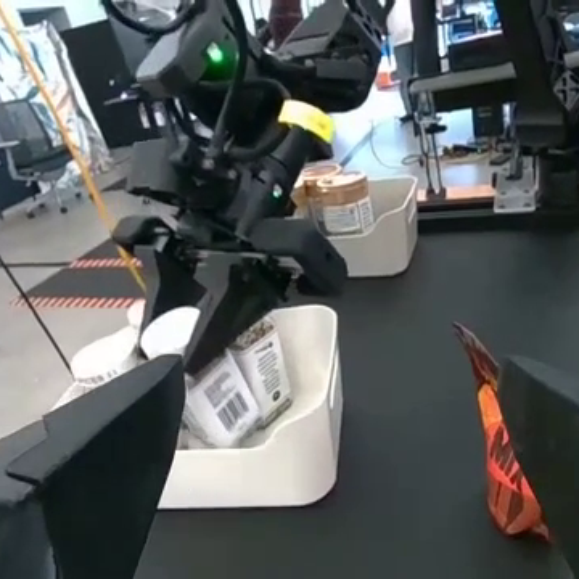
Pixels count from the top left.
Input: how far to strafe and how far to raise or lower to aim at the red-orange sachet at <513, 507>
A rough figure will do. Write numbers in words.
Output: Eleven centimetres right and fifteen centimetres down.
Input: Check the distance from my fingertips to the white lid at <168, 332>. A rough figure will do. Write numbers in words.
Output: Twenty-four centimetres.
